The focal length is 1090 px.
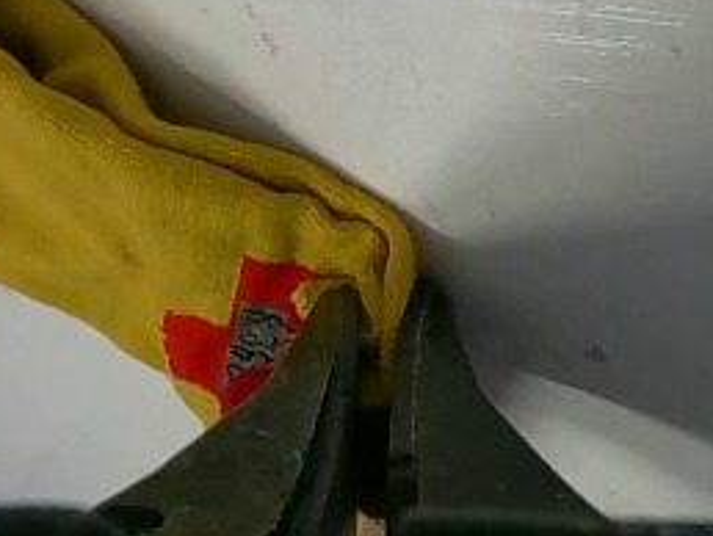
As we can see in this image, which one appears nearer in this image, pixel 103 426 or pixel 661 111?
pixel 661 111

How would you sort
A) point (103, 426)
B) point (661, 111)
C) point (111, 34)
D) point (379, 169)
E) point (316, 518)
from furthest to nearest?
point (103, 426), point (111, 34), point (379, 169), point (661, 111), point (316, 518)

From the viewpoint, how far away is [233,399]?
6.06 inches

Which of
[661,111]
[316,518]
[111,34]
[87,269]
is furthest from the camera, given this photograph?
[87,269]

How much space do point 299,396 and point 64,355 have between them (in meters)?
0.20

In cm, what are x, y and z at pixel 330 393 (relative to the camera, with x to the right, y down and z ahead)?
(-0.2, 1.2, 10.4)

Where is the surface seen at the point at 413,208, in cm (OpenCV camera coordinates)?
(0.7, -0.7, 13.3)

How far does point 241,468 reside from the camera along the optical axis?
0.09 m

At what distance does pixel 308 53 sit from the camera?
0.13 metres

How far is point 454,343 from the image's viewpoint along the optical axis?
4.70 inches

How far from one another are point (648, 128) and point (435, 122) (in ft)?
0.09

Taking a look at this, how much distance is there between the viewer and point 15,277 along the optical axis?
0.20 metres

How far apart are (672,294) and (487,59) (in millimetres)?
31

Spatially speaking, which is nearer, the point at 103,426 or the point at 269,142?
the point at 269,142

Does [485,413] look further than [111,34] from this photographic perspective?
No

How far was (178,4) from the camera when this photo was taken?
0.451 ft

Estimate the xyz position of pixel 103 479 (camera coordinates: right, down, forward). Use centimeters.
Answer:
(-7.9, 6.6, 35.4)

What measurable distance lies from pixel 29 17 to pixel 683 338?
101 mm

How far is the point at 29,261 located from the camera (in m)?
0.20

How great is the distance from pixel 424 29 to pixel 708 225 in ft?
0.11

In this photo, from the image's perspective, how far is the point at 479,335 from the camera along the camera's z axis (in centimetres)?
14.4

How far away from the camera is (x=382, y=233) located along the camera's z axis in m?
0.14
